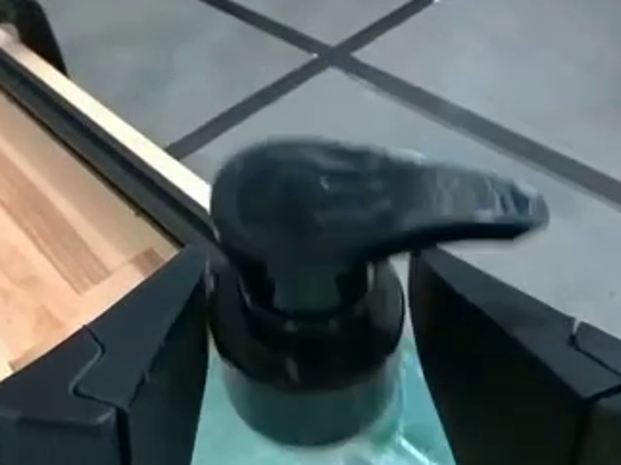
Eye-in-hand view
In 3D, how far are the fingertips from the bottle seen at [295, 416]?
The gap between the jaw tips and the bottle seen at [295, 416] is about 2.4 cm.
